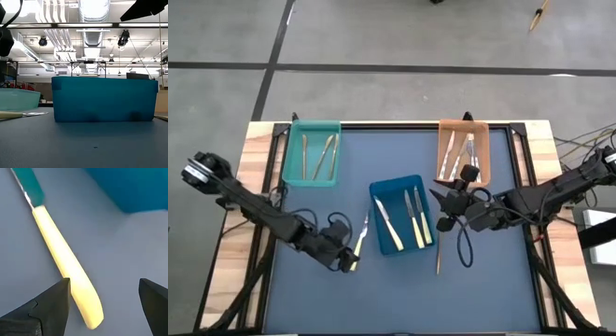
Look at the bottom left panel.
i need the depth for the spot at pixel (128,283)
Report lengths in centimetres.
17.7 centimetres
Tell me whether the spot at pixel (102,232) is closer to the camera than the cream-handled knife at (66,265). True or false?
false
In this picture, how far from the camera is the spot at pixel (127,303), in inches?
6.9 inches
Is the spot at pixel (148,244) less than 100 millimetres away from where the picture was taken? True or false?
false
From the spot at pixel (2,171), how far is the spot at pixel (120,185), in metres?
0.094 metres
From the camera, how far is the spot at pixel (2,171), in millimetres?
119 millimetres
